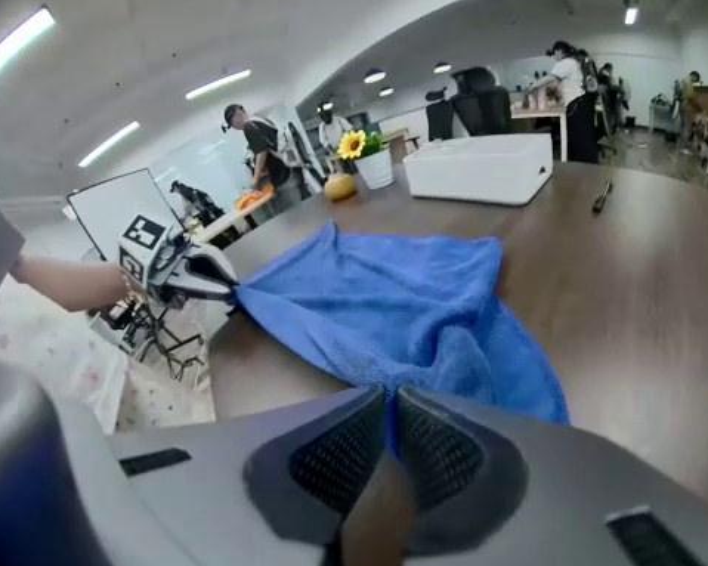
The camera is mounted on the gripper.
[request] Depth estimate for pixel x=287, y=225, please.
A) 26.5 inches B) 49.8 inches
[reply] A
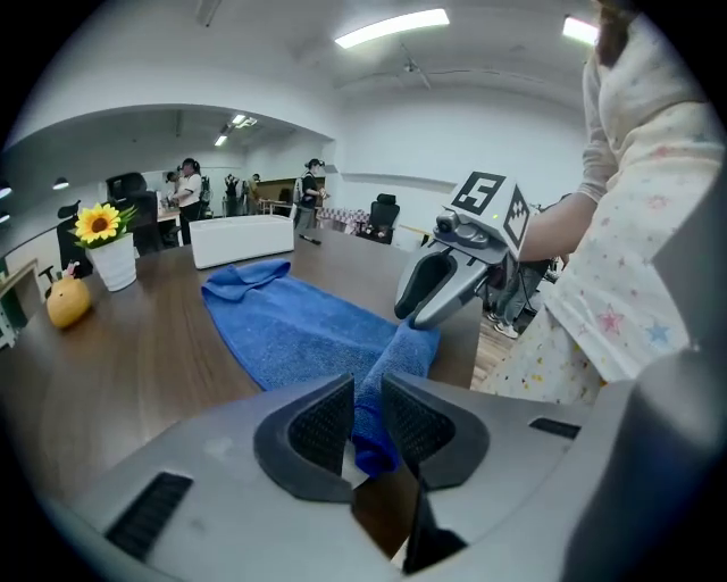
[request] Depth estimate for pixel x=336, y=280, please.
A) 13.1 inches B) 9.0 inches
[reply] A
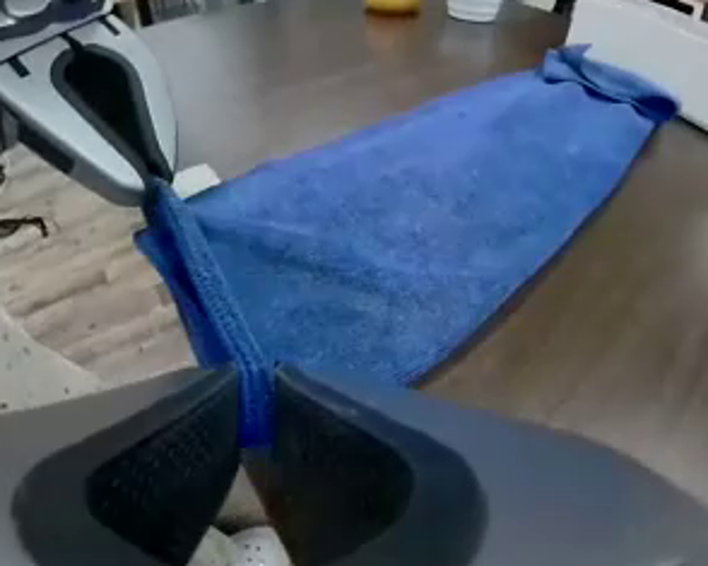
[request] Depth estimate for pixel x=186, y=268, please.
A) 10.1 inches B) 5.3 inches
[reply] B
